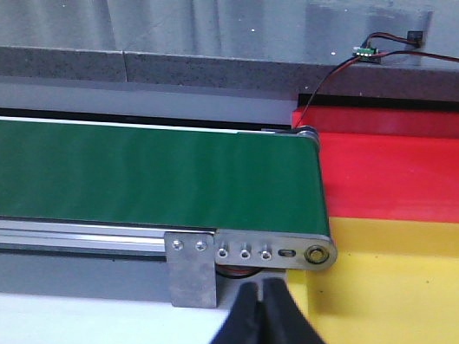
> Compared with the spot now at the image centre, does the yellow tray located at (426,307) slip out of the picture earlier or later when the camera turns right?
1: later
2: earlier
1
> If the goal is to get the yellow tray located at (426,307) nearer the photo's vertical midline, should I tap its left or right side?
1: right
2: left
1
